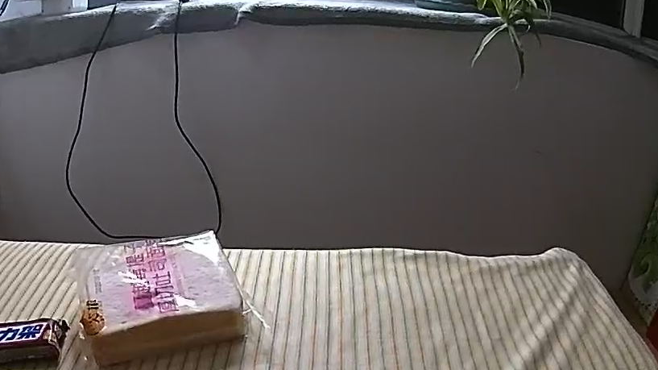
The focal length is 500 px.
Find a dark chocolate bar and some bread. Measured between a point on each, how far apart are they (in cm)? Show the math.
Dark chocolate bar: pixel (14, 341), depth ≈ 30.4 cm
Bread: pixel (152, 297), depth ≈ 32.4 cm
Gap in the image plane ≈ 10.0 cm
Depth gap = 32.4 − 30.4 = 2.0 cm
Straight-line distance = √(gap in the image plane² + depth gap²) = √(10.0² + 2.0²) = 10.2 cm
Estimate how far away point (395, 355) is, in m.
0.317
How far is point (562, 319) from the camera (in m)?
0.328
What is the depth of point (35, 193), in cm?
75.5
